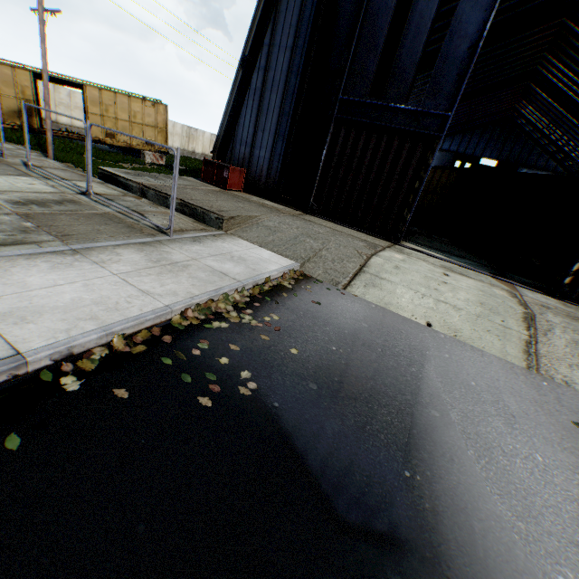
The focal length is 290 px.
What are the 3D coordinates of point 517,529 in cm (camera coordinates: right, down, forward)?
(230, 242, 291)

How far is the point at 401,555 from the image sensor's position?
8.04 ft

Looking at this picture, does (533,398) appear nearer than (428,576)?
No

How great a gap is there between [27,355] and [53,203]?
264 inches

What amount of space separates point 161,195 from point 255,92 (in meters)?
8.13

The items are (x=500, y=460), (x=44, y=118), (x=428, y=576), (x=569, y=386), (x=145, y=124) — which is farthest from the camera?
(x=44, y=118)

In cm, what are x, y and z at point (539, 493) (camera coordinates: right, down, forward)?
(292, 238, 338)

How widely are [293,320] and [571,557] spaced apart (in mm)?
4372

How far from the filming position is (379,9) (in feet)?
36.3

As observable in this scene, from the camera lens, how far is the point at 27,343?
3.26m

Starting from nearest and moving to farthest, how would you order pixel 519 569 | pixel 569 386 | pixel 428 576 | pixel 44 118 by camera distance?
pixel 428 576
pixel 519 569
pixel 569 386
pixel 44 118

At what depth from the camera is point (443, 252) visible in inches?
547

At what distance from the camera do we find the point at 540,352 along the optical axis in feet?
22.0

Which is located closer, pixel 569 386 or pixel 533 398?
pixel 533 398

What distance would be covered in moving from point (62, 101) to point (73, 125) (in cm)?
184

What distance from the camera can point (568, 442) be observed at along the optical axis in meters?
4.36

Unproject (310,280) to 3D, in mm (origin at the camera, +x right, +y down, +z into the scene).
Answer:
(586, -262, 7984)

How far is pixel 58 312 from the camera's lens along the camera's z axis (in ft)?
12.7

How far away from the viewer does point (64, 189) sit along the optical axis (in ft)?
30.7

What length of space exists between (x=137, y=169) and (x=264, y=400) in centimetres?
1846

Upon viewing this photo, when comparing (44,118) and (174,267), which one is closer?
(174,267)

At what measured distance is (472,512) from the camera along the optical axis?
296cm

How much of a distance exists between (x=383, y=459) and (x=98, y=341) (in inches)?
147
